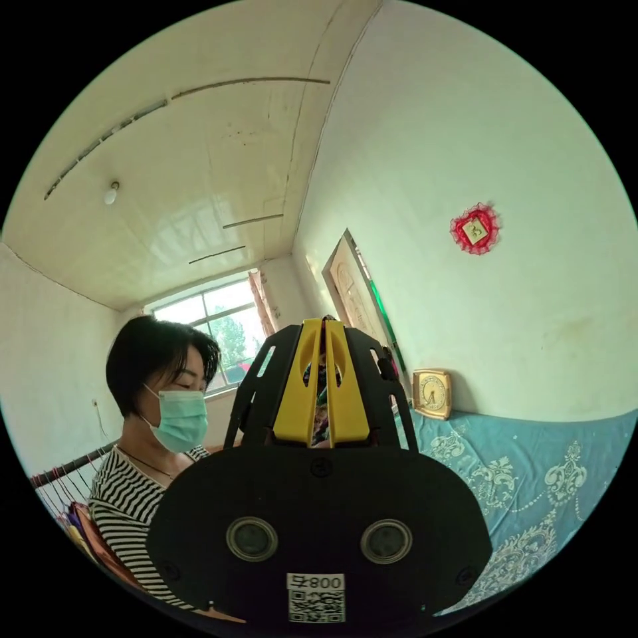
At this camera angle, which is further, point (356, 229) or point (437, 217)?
point (356, 229)

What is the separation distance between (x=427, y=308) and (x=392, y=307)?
45.8cm

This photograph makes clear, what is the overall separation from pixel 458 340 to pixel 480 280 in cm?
51.1

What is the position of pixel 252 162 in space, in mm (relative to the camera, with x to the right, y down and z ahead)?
(-875, -2114, 1778)

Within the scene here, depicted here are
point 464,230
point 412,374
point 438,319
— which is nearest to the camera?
point 464,230

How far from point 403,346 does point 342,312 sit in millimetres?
1188

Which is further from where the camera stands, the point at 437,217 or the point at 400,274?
the point at 400,274

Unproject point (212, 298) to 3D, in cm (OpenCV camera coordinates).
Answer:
(-248.1, -61.3, 387.5)

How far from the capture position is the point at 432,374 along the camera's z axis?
5.059ft

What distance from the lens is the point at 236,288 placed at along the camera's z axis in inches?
159.78

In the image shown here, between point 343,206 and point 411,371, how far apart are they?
2078 millimetres

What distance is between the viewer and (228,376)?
353.2 centimetres

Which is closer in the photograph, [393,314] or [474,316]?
[474,316]

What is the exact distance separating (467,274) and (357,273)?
1.373 meters

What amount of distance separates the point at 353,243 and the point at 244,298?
2882 millimetres

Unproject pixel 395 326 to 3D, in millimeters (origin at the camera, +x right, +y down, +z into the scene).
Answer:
(826, 15, 1910)

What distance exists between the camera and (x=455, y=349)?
1.273 m

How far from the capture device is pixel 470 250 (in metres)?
0.930

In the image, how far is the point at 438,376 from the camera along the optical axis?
146.2cm

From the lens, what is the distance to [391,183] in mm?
1279

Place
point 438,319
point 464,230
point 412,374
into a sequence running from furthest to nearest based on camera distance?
1. point 412,374
2. point 438,319
3. point 464,230

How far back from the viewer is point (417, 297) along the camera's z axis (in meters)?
1.517

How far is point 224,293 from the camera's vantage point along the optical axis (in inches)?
156.02
